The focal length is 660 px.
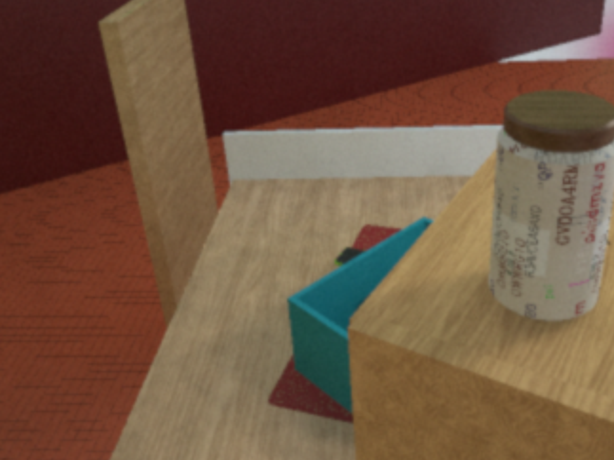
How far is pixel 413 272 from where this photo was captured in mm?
496

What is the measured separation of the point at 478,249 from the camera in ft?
1.686

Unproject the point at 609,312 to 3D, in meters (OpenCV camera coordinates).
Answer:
(0.203, 0.056, 0.440)

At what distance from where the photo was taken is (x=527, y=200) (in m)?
0.393

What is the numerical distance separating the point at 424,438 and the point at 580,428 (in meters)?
0.114

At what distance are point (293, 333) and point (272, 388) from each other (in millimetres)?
112

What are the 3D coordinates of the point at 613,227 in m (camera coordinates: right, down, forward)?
(0.248, -0.002, 0.525)

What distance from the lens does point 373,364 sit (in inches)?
17.82

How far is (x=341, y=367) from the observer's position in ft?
3.787

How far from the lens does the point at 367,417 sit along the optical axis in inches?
19.06

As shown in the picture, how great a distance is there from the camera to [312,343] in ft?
3.929

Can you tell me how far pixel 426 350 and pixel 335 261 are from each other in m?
1.148

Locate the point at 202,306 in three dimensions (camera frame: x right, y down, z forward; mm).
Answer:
(-229, 168, 1483)

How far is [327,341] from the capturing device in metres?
1.153

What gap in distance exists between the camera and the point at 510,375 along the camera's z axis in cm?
40.0
